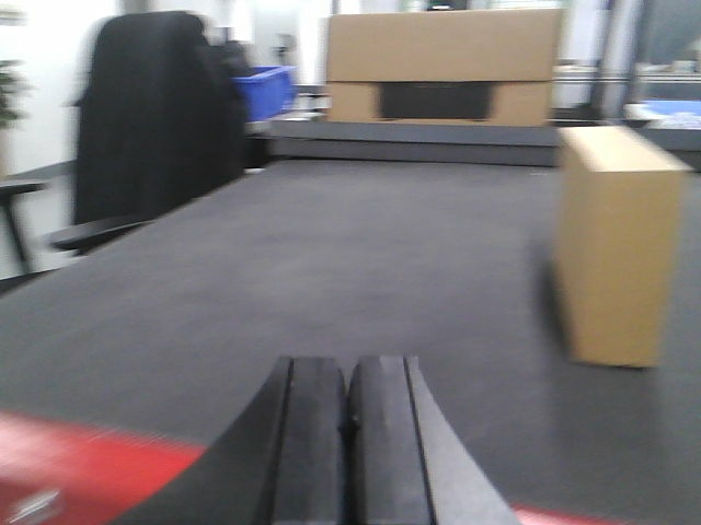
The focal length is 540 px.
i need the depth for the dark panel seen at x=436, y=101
about 116.7 cm
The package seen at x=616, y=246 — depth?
about 37.2 cm
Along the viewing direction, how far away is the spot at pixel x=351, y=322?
about 49.5 cm
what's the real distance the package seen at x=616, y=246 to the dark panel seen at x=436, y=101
about 85.1 cm
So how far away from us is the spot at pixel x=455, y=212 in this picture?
about 81.0 cm
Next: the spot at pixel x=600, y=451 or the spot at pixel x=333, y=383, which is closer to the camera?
the spot at pixel x=333, y=383
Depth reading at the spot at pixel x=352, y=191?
about 93.2 cm
